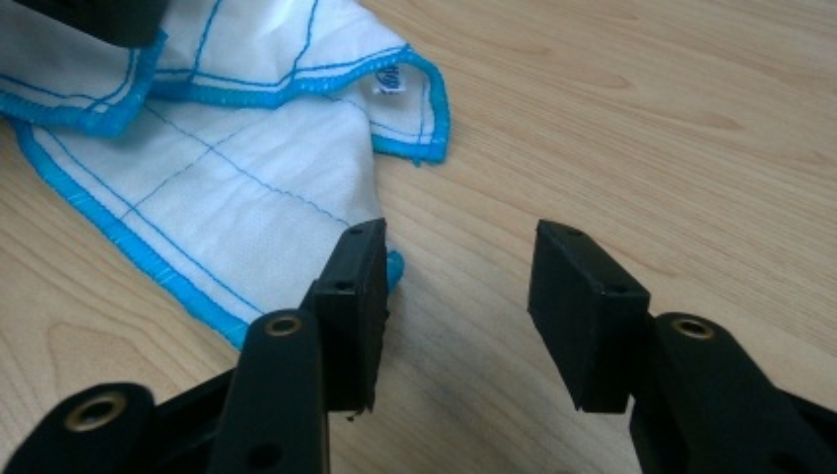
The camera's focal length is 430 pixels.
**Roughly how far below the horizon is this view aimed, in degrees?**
55

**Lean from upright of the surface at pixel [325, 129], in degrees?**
79

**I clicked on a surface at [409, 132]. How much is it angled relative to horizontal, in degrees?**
24

